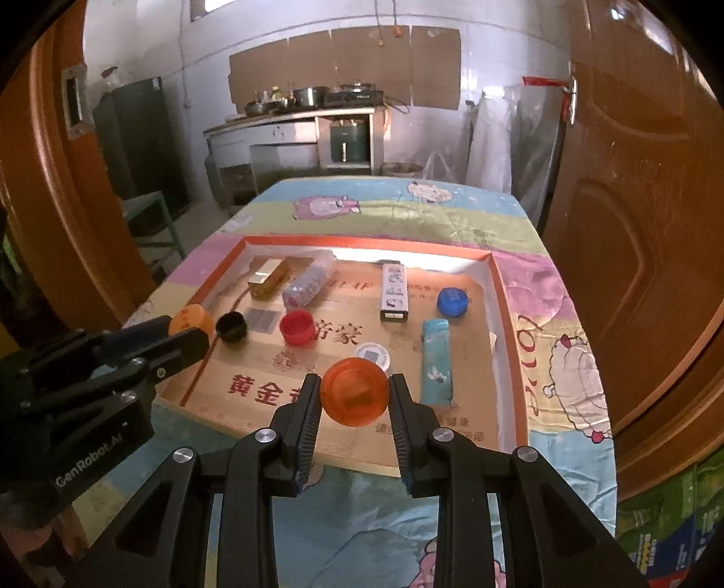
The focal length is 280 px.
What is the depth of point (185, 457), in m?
0.06
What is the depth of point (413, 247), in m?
0.29
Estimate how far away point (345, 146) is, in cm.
151.5
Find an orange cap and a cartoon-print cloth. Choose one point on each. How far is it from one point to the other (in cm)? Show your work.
Orange cap: at (355, 388), depth ≈ 11.5 cm
Cartoon-print cloth: at (353, 529), depth ≈ 13.2 cm
Offset in the image plane ≈ 10.2 cm
Depth offset = 13.2 − 11.5 = 1.7 cm
Straight-line distance = √(offset in the image plane² + depth offset²) = √(10.2² + 1.7²) = 10.3 cm
